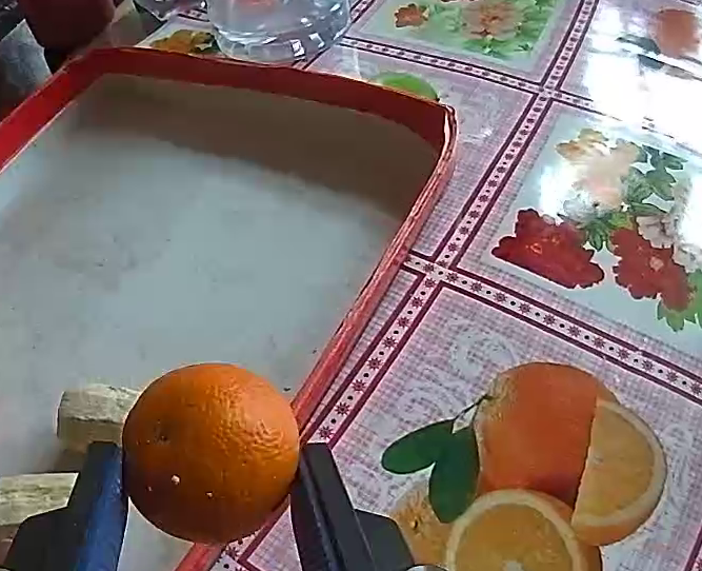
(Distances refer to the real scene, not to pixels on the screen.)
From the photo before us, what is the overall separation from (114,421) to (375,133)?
0.154 meters

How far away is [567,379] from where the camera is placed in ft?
0.655

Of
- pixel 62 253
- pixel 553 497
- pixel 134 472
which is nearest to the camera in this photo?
pixel 134 472

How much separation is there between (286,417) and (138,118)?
23.3cm

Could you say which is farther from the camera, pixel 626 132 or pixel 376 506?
pixel 626 132

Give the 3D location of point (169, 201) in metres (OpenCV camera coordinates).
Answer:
(-0.076, -0.036, 0.265)

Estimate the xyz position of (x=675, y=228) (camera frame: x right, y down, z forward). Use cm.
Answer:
(12.9, -2.2, 23.3)

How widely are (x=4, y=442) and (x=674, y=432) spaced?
0.225 metres

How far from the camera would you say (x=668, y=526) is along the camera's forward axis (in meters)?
0.165

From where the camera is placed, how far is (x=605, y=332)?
209mm

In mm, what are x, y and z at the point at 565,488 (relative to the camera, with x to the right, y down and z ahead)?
(65, 58, 178)

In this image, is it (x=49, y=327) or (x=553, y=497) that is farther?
(x=49, y=327)

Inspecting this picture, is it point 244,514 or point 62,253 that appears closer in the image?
point 244,514

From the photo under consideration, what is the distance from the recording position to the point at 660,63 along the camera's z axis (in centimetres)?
29.2

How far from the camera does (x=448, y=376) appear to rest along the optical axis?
20.5cm

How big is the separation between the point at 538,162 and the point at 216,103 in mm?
148

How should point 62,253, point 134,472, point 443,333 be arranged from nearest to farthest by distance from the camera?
1. point 134,472
2. point 443,333
3. point 62,253

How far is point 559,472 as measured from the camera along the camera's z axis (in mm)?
181

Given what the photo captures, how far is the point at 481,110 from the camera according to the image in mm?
287

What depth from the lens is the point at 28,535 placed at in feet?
0.272

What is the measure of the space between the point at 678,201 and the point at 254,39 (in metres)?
0.223

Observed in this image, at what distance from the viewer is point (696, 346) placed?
201 millimetres

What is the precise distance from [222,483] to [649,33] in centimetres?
32.2
